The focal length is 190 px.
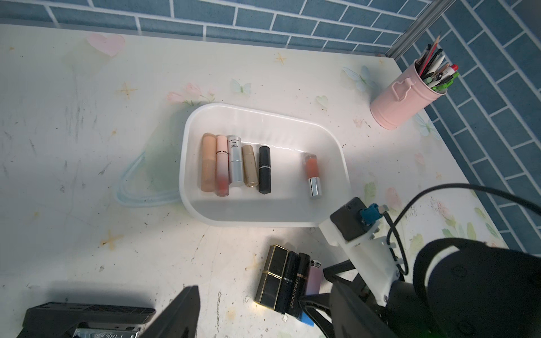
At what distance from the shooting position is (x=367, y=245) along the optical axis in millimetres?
193

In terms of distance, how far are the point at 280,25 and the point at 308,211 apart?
417 mm

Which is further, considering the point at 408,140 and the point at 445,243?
the point at 408,140

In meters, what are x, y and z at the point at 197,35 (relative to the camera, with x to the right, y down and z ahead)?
(-0.146, -0.296, 0.412)

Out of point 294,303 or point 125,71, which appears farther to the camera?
point 125,71

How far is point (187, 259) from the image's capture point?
24.9 cm

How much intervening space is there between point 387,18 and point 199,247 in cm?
73.0

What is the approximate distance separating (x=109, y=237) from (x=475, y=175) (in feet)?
2.774

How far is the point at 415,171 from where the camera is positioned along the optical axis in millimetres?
468

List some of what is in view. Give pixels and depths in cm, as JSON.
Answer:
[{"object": "white storage box", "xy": [263, 115], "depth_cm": 29.9}, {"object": "pink pen cup", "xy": [401, 102], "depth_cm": 42.6}, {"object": "pink-and-blue lipstick", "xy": [313, 281], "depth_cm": 27.7}]

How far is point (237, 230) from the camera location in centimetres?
28.3

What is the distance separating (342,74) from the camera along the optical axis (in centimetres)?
50.8

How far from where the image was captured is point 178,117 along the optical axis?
0.313 meters

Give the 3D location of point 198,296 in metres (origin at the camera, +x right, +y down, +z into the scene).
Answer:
(-0.032, 0.052, 0.091)

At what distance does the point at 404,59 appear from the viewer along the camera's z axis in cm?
64.6

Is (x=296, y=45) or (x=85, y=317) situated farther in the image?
(x=296, y=45)

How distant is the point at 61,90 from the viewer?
27.2 centimetres

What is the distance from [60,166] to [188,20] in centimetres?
33.7
